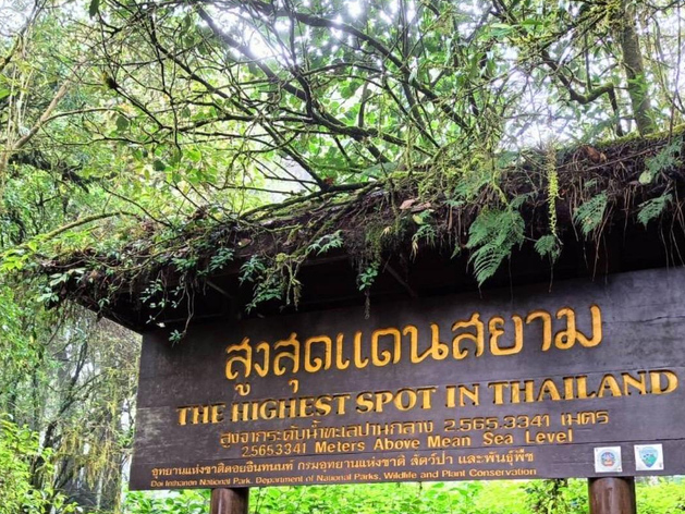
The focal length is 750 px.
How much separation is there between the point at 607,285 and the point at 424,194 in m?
1.10

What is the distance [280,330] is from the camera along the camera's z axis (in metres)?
4.92

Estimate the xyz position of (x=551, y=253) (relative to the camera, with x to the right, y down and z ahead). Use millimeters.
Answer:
(1031, -19, 3674)

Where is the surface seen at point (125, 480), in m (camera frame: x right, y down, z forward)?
(-5.09, 5.26, 17.75)

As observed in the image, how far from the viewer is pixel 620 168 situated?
11.9ft

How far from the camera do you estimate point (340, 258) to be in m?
4.33

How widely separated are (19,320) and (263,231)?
5.46 meters

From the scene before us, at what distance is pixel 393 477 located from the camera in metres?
4.24

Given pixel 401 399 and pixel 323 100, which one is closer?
pixel 401 399

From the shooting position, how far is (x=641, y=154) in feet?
11.9

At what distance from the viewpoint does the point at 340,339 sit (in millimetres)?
4696

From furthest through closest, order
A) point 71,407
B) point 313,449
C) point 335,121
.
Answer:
point 71,407, point 335,121, point 313,449

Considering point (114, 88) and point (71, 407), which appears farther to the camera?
point (71, 407)

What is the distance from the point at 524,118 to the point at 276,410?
2.37 meters

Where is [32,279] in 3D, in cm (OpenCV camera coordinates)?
(-220, 16, 537)

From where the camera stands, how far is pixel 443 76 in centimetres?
601

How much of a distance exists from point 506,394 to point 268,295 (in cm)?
151

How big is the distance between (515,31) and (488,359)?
1.78m

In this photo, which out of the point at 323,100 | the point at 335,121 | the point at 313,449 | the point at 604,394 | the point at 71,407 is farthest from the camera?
the point at 71,407

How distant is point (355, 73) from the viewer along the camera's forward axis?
637cm

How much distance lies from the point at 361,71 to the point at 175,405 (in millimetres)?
2934

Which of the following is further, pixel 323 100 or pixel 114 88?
pixel 323 100

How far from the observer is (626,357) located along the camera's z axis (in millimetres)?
3847
